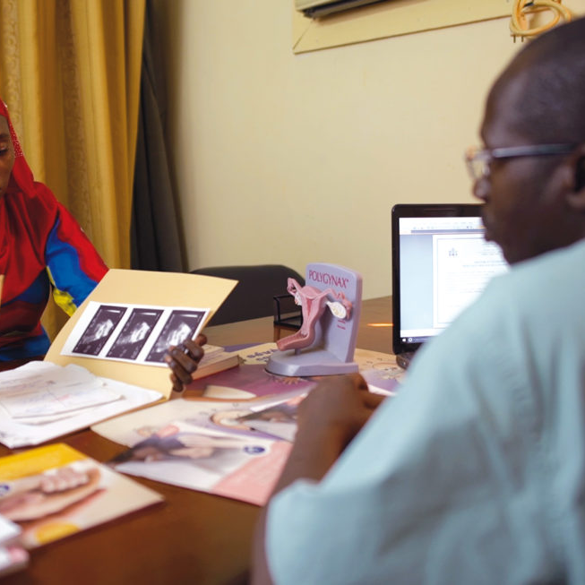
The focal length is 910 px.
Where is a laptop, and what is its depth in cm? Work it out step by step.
Position in the image: (435, 270)
Endpoints: (404, 365), (459, 203)
Apparent size = sqrt((459 - 404)^2 + (365 - 203)^2) = 171 px
Physical size ≈ 26.1 cm
Distance = focal length * physical size / apparent size = 910 * 26.1 / 171 = 138.9 cm
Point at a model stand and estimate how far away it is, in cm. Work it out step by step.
Position in the image: (322, 324)
Endpoints: (304, 375), (342, 267)
Apparent size = sqrt((342 - 304)^2 + (375 - 267)^2) = 114 px
Physical size ≈ 16.8 cm
Distance = focal length * physical size / apparent size = 910 * 16.8 / 114 = 134.1 cm
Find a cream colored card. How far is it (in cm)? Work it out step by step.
Position in the image: (145, 296)
Endpoints: (60, 365), (230, 279)
Apparent size = sqrt((230 - 60)^2 + (365 - 279)^2) = 191 px
Physical size ≈ 27.7 cm
Distance = focal length * physical size / apparent size = 910 * 27.7 / 191 = 132.0 cm
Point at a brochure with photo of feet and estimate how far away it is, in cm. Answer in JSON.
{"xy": [52, 491], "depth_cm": 90.1}
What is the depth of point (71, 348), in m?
1.340
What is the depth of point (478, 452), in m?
0.634
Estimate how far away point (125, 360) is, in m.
1.259
